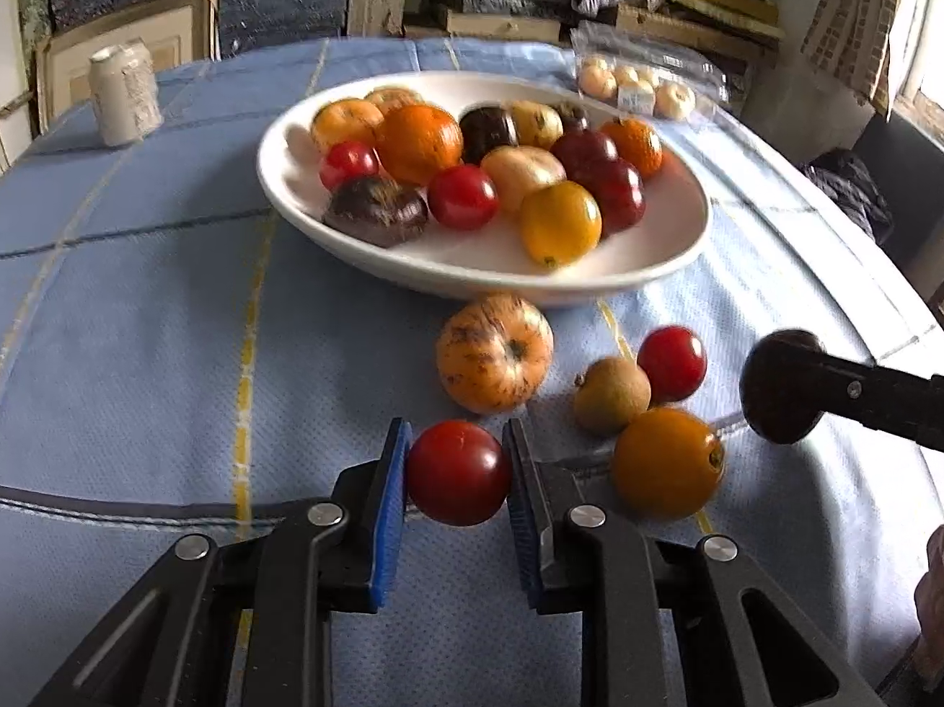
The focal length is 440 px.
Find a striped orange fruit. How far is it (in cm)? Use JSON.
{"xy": [494, 350], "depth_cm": 13.8}
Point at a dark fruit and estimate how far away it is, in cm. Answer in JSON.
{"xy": [779, 387], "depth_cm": 12.0}
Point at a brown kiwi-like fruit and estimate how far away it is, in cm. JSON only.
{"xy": [611, 395], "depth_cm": 14.3}
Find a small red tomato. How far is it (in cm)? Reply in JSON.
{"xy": [671, 362], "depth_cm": 15.6}
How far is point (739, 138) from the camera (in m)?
0.41
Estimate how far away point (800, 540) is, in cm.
12.2
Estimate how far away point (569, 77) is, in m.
0.46
